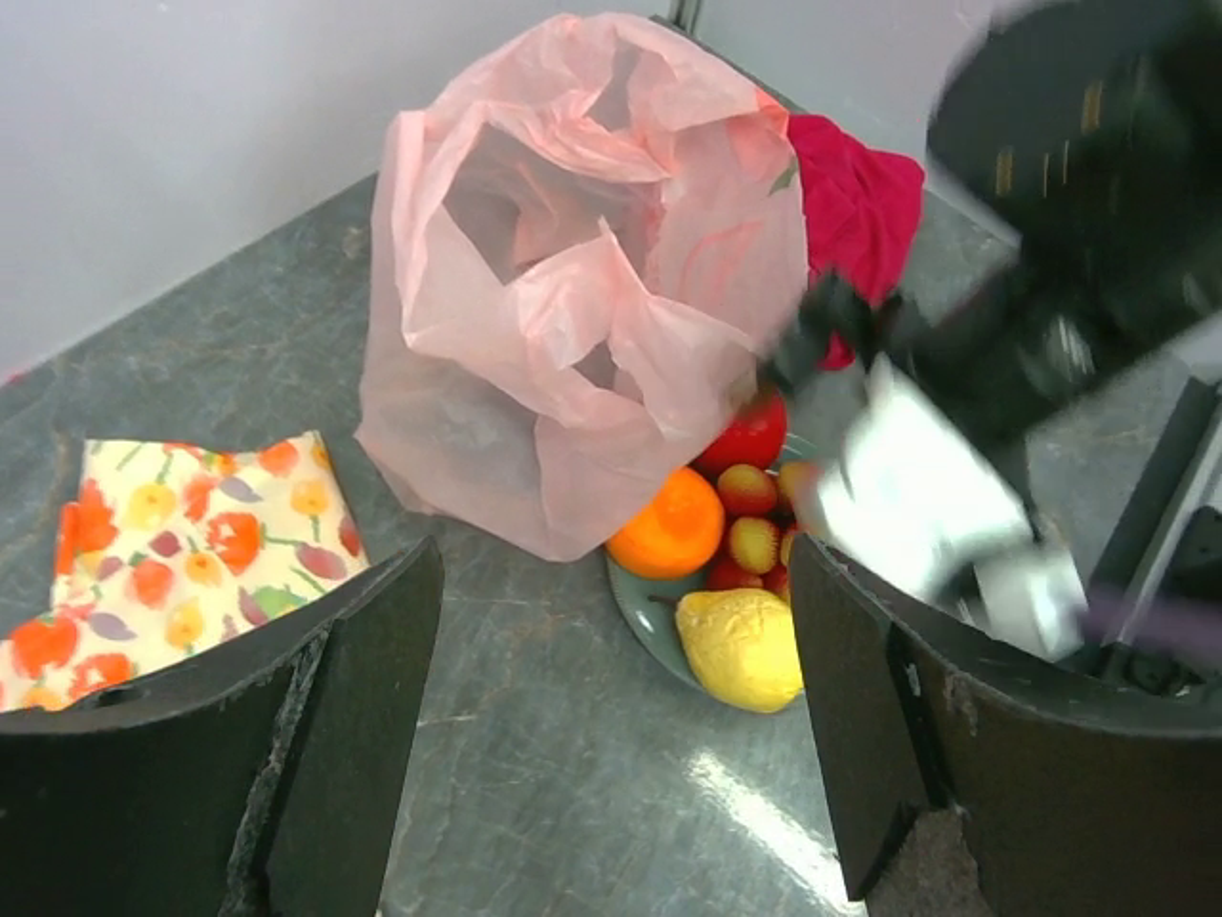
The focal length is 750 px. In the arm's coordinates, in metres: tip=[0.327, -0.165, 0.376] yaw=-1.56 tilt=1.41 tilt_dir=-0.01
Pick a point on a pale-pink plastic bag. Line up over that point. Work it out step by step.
Pale-pink plastic bag: at (613, 333)
Going straight down, the gripper lands at: (542, 784)
Offset right in the picture: about 0.014 m
Offset up in the picture: about 0.153 m
Picture right, in the arm's axes = (cos(yaw), sin(yaw)) = (cos(-1.56), sin(-1.56)) = (0.011, -1.000)
Picture up, in the arm's axes = (-sin(yaw), cos(yaw)) = (1.000, 0.011)
Move = offset right * picture right + offset up * picture up = 0.014 * (0.011, -1.000) + 0.153 * (1.000, 0.011) = (0.153, -0.012) m
New position = tip + move = (0.327, -0.165) + (0.153, -0.012) = (0.480, -0.177) m
Distance to move = sqrt(0.153^2 + (-0.012)^2) = 0.153 m
Lined up already (within 0.02 m)? 0.153 >= 0.02, so no
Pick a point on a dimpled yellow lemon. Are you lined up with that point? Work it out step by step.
Dimpled yellow lemon: at (736, 631)
Going straight down, the gripper lands at: (542, 784)
Offset right in the picture: about 0.107 m
Offset up in the picture: about 0.076 m
Picture right, in the arm's axes = (cos(yaw), sin(yaw)) = (cos(-1.56), sin(-1.56)) = (0.011, -1.000)
Picture up, in the arm's axes = (-sin(yaw), cos(yaw)) = (1.000, 0.011)
Move = offset right * picture right + offset up * picture up = 0.107 * (0.011, -1.000) + 0.076 * (1.000, 0.011) = (0.077, -0.106) m
New position = tip + move = (0.327, -0.165) + (0.077, -0.106) = (0.404, -0.271) m
Distance to move = sqrt(0.077^2 + (-0.106)^2) = 0.131 m
Lined up (within 0.02 m)? 0.131 >= 0.02, so no
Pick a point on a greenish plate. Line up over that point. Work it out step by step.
Greenish plate: at (652, 619)
Going straight down, the gripper lands at: (542, 784)
Offset right in the picture: about 0.067 m
Offset up in the picture: about 0.101 m
Picture right, in the arm's axes = (cos(yaw), sin(yaw)) = (cos(-1.56), sin(-1.56)) = (0.011, -1.000)
Picture up, in the arm's axes = (-sin(yaw), cos(yaw)) = (1.000, 0.011)
Move = offset right * picture right + offset up * picture up = 0.067 * (0.011, -1.000) + 0.101 * (1.000, 0.011) = (0.102, -0.066) m
New position = tip + move = (0.327, -0.165) + (0.102, -0.066) = (0.429, -0.231) m
Distance to move = sqrt(0.102^2 + (-0.066)^2) = 0.121 m
Lined up already (within 0.02 m)? 0.121 >= 0.02, so no
